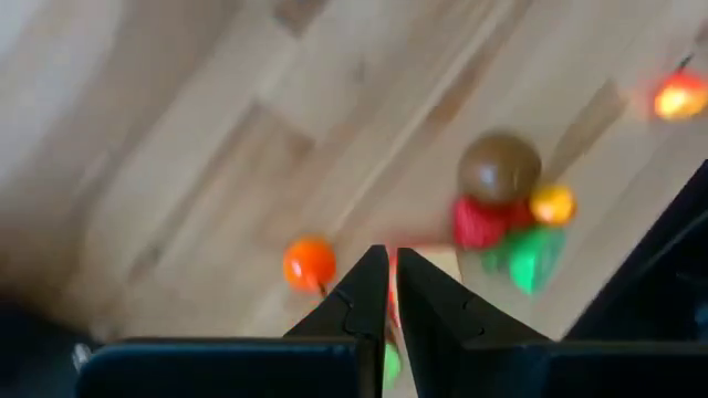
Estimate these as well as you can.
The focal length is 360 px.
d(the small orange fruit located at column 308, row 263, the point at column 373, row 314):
151 millimeters.
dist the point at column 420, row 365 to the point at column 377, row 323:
23 millimeters.
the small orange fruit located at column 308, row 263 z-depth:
210 millimeters.
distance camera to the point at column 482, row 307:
66 millimeters.
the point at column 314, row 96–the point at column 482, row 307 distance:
171 millimeters.
